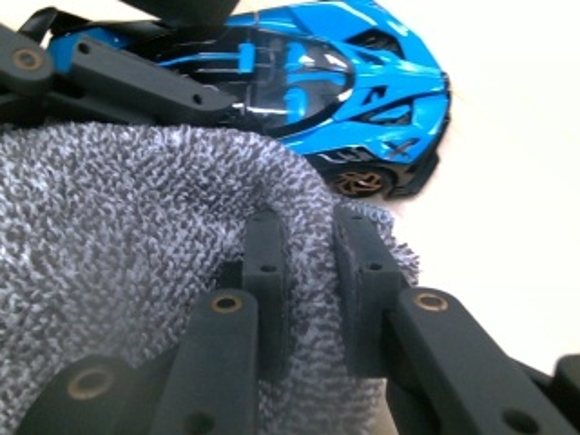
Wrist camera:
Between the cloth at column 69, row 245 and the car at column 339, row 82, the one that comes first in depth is the cloth.
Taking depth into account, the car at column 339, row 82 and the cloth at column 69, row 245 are 88 mm apart.
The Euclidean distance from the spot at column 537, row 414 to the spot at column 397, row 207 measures 87 mm.
